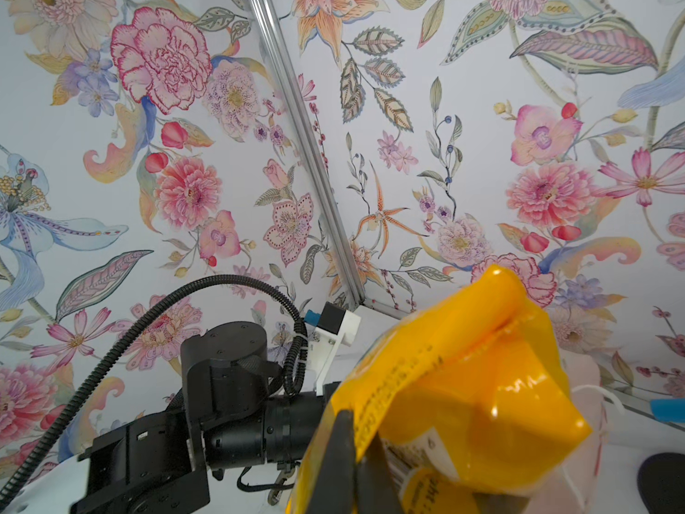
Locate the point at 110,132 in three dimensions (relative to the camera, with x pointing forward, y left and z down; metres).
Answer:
(0.513, 0.378, -0.191)

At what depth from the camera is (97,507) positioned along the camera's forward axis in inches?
9.14

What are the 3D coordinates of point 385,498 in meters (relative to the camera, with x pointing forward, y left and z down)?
(0.063, -0.009, 0.045)

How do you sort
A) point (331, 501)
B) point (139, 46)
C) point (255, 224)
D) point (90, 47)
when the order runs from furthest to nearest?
point (255, 224), point (139, 46), point (90, 47), point (331, 501)

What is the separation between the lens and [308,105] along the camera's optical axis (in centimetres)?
71.5

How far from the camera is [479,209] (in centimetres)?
57.3

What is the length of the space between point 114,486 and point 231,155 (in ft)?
1.81

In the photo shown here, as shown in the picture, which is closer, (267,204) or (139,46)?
(139,46)

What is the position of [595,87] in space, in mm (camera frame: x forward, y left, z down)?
(377, -320, -200)

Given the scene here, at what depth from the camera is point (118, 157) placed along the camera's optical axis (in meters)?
0.53

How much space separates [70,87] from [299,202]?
450 mm

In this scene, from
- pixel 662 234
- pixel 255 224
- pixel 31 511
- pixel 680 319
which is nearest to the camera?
pixel 31 511

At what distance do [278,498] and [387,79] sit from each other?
730 mm

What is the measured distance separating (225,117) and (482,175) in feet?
1.67

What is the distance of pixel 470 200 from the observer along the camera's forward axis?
57.3 centimetres

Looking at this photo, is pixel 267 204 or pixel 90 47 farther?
pixel 267 204

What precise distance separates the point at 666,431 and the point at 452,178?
0.51 metres

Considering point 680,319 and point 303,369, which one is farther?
point 680,319

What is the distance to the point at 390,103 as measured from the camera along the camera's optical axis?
577 mm

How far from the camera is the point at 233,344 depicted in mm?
275

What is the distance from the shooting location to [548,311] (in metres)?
0.58

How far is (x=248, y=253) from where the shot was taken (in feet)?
2.36

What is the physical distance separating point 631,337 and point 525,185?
30.0 cm
